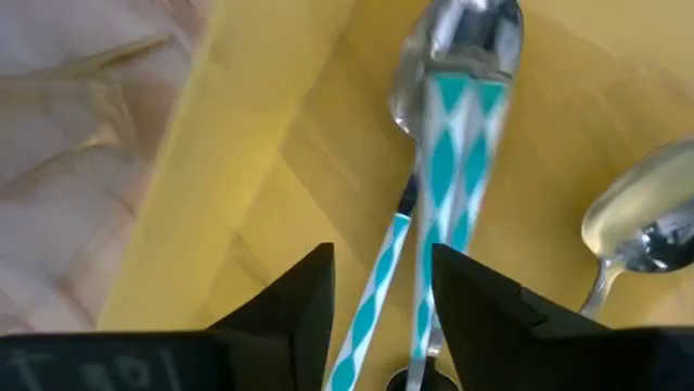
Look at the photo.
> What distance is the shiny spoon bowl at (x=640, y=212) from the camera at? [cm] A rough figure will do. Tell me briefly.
Its depth is about 12 centimeters.
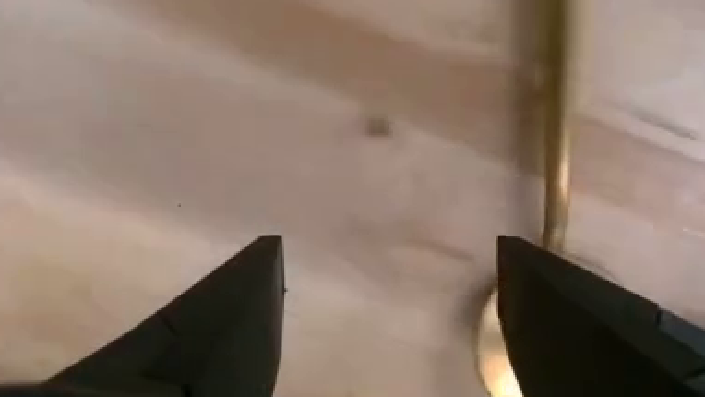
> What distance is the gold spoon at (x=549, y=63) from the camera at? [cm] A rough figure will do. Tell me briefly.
Its depth is about 12 centimeters.
